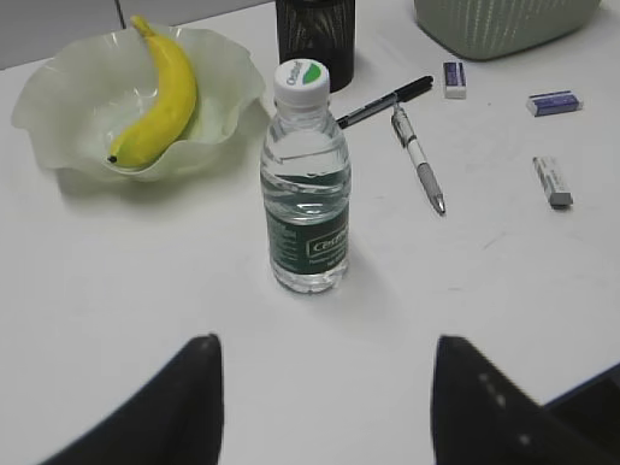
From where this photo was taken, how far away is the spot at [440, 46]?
0.655 m
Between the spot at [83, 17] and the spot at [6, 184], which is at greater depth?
the spot at [83, 17]
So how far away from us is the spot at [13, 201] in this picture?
0.506 m
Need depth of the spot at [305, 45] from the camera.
0.566 m
